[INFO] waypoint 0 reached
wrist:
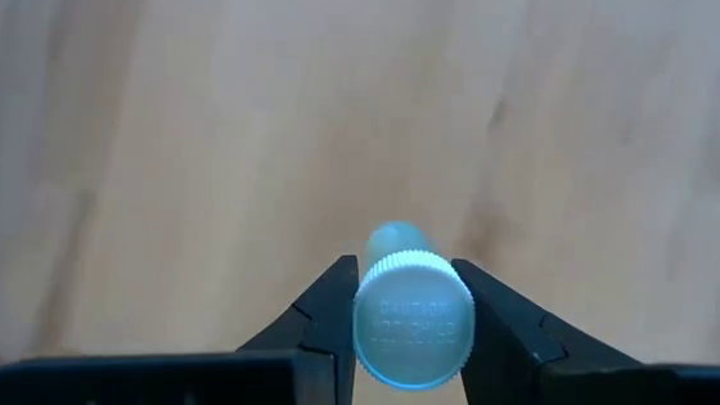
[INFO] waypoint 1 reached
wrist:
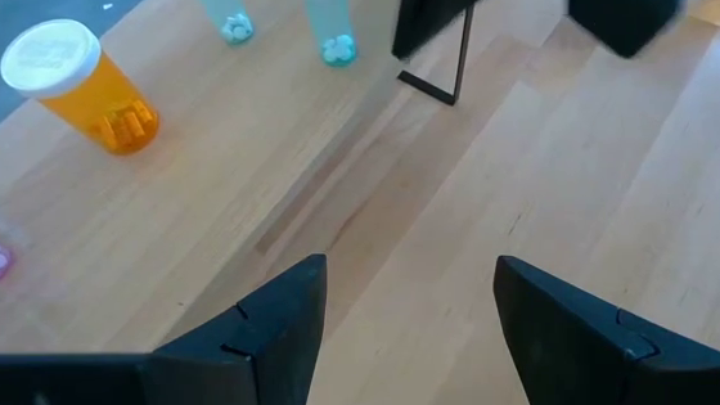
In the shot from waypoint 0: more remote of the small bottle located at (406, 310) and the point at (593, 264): The point at (593, 264).
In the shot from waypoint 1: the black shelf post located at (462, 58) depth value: 14.4 inches.
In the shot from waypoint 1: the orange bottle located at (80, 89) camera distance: 8.5 inches.
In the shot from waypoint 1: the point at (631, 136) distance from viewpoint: 15.2 inches.
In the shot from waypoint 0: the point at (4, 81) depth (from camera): 10.8 inches.
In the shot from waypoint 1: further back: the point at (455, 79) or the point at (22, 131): The point at (455, 79).
